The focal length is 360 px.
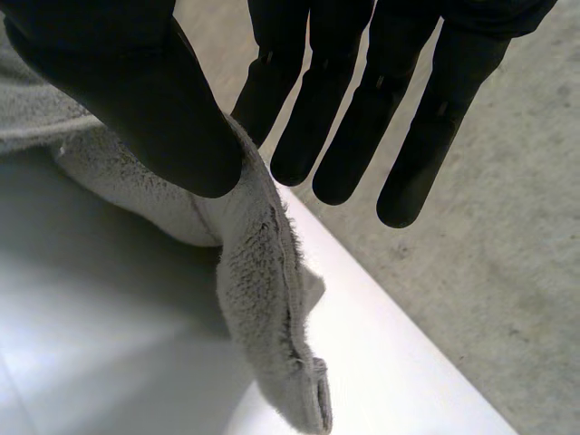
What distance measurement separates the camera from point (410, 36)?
0.383 ft

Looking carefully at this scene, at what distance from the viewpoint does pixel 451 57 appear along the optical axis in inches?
4.28

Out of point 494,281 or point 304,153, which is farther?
point 494,281

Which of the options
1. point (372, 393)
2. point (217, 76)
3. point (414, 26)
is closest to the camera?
point (414, 26)

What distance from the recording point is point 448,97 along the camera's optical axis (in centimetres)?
11.7

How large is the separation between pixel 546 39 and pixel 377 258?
0.42m

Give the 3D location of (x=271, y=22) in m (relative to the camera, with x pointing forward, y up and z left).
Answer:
(0.124, 0.067, 0.005)

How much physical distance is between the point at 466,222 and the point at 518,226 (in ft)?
0.24

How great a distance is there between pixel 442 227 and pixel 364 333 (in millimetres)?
241

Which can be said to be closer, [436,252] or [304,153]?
[304,153]

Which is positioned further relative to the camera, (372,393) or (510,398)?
(510,398)

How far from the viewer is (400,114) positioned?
24.14 inches

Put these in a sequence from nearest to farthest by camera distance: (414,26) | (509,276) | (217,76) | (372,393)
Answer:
1. (414,26)
2. (372,393)
3. (509,276)
4. (217,76)

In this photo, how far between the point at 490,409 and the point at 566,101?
0.47 m

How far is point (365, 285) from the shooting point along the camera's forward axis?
60.3cm

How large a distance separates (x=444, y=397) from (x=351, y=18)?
19.97 inches

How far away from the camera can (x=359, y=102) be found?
0.13 metres

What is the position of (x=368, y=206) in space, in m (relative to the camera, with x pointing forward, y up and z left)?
(0.647, 0.015, -0.148)

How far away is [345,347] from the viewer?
40.8 cm

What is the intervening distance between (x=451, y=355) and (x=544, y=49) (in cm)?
49.1

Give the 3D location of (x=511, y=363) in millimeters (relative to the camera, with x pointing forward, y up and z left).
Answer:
(550, -232, -349)

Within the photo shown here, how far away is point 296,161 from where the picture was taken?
13.5 cm

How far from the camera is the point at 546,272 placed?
20.56 inches
